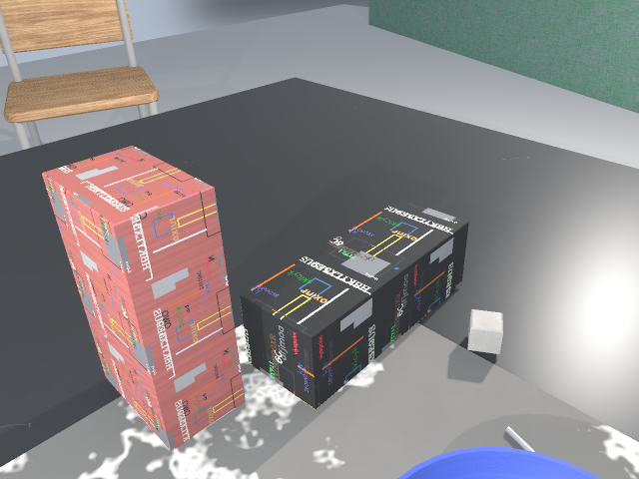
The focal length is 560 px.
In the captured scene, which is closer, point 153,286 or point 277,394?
point 153,286

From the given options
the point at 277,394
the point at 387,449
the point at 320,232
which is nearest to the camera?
the point at 387,449

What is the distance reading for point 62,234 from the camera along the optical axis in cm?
36.8

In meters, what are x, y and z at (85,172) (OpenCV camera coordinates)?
(-0.144, -0.042, 0.346)

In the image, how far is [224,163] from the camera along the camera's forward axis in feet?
2.64

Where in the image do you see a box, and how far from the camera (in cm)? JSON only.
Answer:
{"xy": [152, 286], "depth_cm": 31.7}

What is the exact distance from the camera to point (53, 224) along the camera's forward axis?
2.180ft

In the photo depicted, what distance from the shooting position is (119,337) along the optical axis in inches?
14.24

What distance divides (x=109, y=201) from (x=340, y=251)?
200 mm

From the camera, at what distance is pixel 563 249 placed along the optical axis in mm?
577

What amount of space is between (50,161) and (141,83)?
106.9 centimetres

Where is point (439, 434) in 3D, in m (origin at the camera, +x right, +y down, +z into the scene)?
(0.082, 0.132, 0.380)

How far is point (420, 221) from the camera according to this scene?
19.48 inches

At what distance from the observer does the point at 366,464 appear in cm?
36.2

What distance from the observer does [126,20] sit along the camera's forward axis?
1.94 meters

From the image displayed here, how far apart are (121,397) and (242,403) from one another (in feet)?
0.30

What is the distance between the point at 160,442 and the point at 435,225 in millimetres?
279

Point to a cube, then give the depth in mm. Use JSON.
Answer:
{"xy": [485, 331], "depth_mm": 436}

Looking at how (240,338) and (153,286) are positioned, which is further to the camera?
(240,338)
